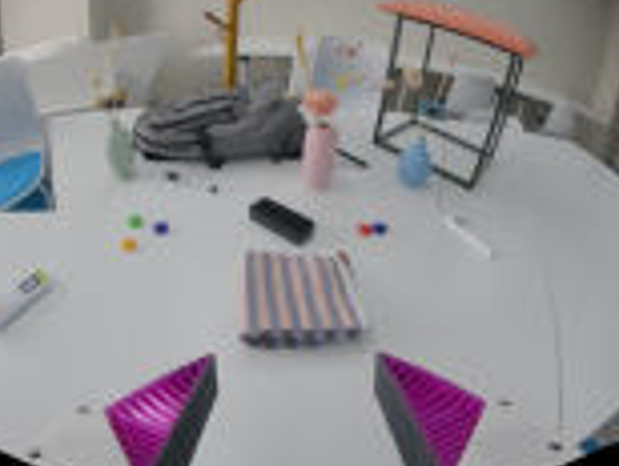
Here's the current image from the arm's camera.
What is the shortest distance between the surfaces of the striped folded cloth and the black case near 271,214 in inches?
approx. 2.0 inches
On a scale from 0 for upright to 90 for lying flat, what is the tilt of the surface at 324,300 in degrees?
approx. 83°
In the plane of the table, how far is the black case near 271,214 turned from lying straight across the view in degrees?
approx. 33°
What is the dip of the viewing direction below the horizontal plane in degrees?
approx. 39°
